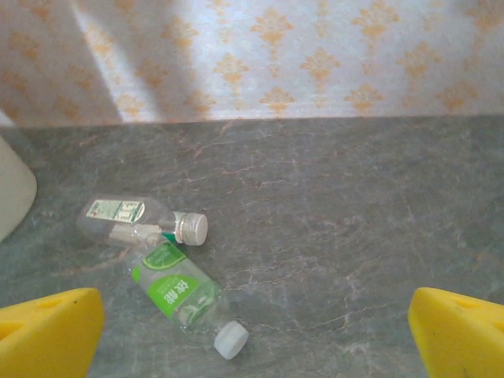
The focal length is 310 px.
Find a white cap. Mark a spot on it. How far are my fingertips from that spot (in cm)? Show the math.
Where the fingertips would meet: at (256, 302), depth ≈ 9.3 cm
White cap: at (231, 338), depth ≈ 29.2 cm
Ahead = object depth - fingertip depth = 29.2 - 9.3 = 19.9 cm
Right of the fingertips ≈ -2.2 cm
Down from the fingertips ≈ 10.9 cm
Straight-line distance = sqrt(ahead^2 + right^2 + down^2) = sqrt(19.9^2 + (-2.2)^2 + 10.9^2) = 22.8 cm
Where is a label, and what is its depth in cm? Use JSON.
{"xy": [127, 212], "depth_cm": 38.5}
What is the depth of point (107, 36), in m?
0.49
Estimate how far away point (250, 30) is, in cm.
45.2
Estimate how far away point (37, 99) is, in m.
0.61
